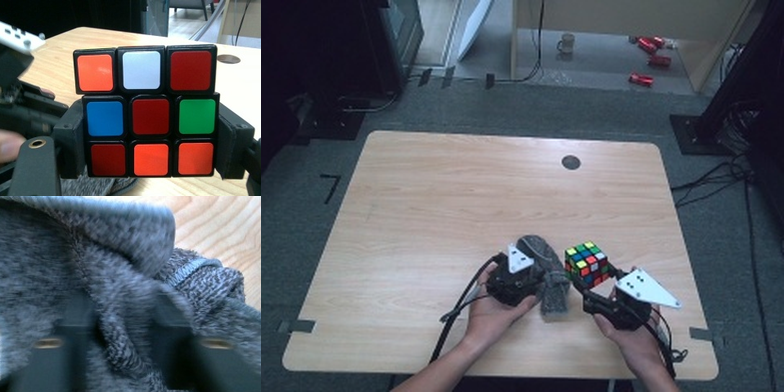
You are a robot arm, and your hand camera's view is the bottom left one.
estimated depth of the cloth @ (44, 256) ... 10 centimetres
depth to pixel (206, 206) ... 21 centimetres
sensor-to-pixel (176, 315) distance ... 9 centimetres
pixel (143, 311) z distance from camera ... 10 centimetres
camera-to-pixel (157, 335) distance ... 9 centimetres
